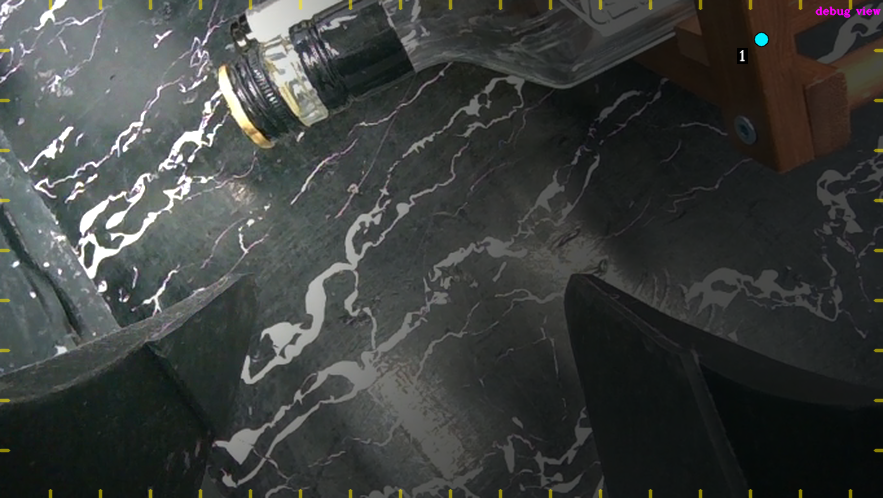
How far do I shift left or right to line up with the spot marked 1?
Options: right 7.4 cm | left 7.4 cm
right 7.4 cm
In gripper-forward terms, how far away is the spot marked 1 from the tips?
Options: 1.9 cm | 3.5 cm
1.9 cm
